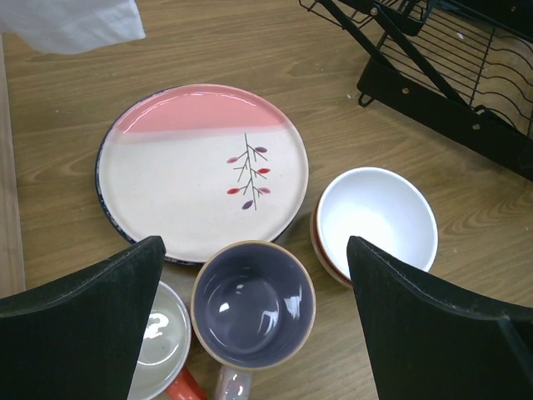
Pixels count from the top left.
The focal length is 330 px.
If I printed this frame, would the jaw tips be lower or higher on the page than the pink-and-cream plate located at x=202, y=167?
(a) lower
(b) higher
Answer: a
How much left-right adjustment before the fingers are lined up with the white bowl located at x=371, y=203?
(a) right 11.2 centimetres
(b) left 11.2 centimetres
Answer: a
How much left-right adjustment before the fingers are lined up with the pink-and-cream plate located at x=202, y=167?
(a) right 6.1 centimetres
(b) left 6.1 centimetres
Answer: b
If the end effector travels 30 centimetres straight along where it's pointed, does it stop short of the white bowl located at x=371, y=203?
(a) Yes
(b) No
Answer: b
